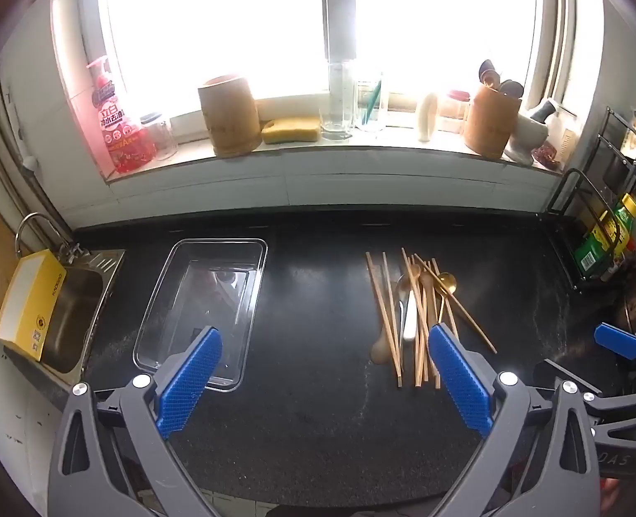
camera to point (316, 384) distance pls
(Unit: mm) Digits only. 344
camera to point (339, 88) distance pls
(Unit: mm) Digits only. 384
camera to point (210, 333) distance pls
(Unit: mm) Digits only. 105
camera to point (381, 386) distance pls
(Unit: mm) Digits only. 334
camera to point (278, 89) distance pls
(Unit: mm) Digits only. 414
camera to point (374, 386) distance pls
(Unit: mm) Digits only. 336
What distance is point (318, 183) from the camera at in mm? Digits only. 478
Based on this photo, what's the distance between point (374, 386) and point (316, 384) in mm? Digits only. 84
